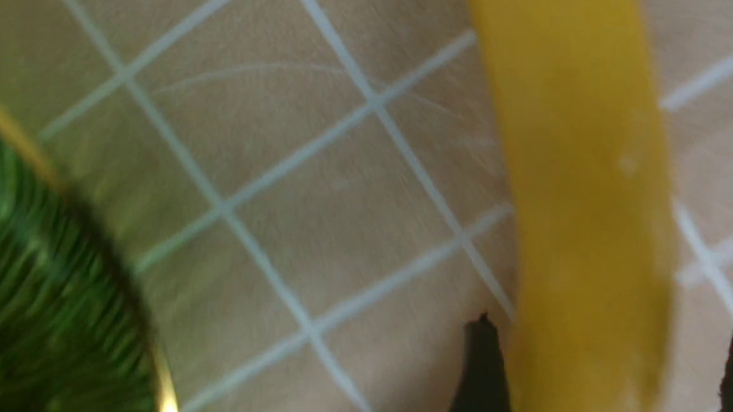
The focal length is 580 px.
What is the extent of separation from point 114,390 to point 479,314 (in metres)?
0.108

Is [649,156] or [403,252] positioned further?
[403,252]

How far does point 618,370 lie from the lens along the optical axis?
13.9 centimetres

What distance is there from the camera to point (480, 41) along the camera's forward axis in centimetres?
13.7

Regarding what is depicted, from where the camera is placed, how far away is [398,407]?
0.551 ft

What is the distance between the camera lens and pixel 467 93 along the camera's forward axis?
0.151 metres

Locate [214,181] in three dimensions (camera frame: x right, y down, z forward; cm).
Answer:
(-4.2, -0.7, 16.2)

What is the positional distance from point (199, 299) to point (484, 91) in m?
0.099

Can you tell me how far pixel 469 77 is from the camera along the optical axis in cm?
15.0

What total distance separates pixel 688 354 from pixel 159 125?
0.158 m

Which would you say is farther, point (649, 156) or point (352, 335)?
point (352, 335)

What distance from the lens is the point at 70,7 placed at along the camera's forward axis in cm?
15.8

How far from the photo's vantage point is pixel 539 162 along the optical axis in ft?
0.448

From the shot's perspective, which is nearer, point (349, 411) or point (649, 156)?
point (649, 156)

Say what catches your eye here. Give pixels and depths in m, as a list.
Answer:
- banana (581, 145): 0.133 m

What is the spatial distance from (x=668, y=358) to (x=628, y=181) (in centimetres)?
4.7

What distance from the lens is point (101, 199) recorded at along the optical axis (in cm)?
16.6

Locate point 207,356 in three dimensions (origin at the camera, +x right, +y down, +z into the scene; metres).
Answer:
(-0.047, 0.044, 0.172)
